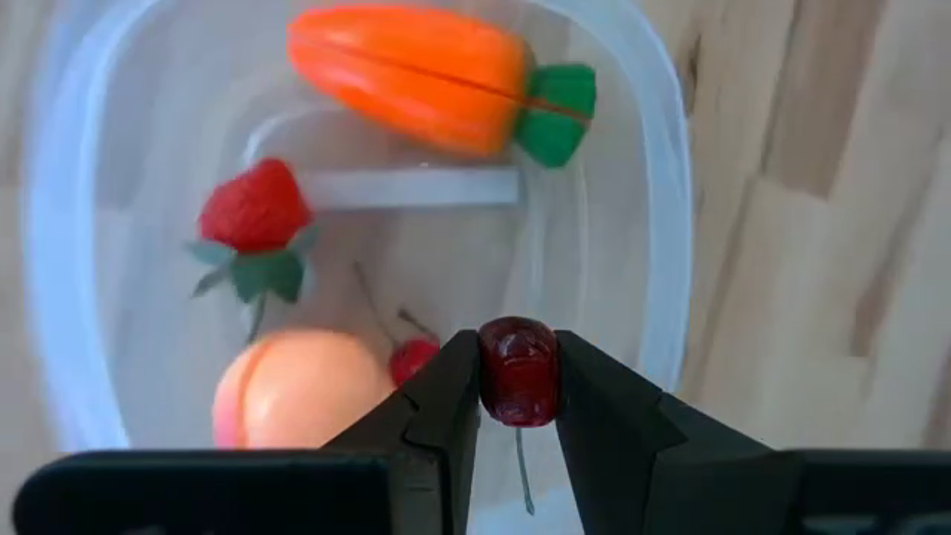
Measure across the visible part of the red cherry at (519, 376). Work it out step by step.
Physical size ≈ 2.1 cm
Endpoints: (518, 318), (521, 426)
Size in pixels = √((521 − 518)² + (426 − 318)²) = 108 px
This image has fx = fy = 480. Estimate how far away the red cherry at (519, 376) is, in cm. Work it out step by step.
Depth = focal length × physical size / size in pixels = 480 × 2.1 / 108 = 9.3 cm
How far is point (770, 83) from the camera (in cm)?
18.5
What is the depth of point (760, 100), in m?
0.18
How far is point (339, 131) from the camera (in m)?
0.16
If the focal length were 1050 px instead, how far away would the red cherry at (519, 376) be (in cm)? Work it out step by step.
Depth = focal length × physical size / size in pixels = 1050 × 2.1 / 108 = 20.4 cm
